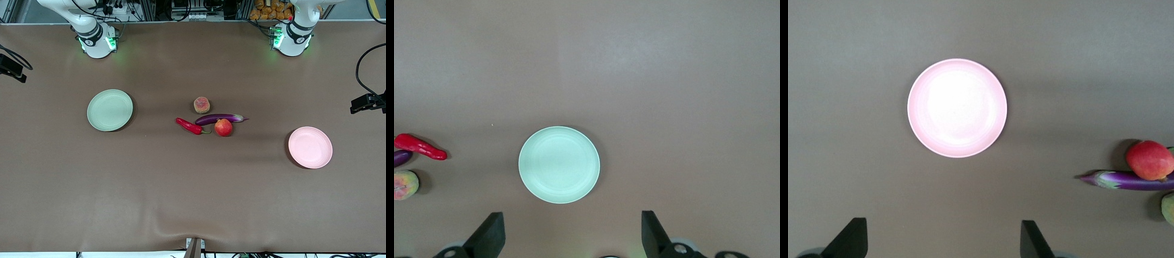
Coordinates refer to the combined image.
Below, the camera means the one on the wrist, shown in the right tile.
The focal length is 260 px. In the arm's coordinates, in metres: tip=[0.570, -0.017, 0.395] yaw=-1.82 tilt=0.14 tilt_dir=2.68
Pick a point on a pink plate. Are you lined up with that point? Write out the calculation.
Pink plate: pixel (957, 106)
Where the gripper would land: (961, 123)
Gap right in the picture ≈ -0.008 m
Gap up in the picture ≈ 0.034 m
Picture right, in the arm's axes = (cos(yaw), sin(yaw)) = (cos(-1.82), sin(-1.82)) = (-0.247, -0.969)
Picture up, in the arm's axes = (-sin(yaw), cos(yaw)) = (0.969, -0.247)
Move = gap right * picture right + gap up * picture up = -0.008 * (-0.247, -0.969) + 0.034 * (0.969, -0.247) = (0.035, -0.001) m
Goal = tip + move = (0.570, -0.017) + (0.035, -0.001) = (0.605, -0.018) m
Length of the move = sqrt(0.035^2 + (-0.001)^2) = 0.035 m
Lined up (within 0.02 m)? 0.035 >= 0.02, so no
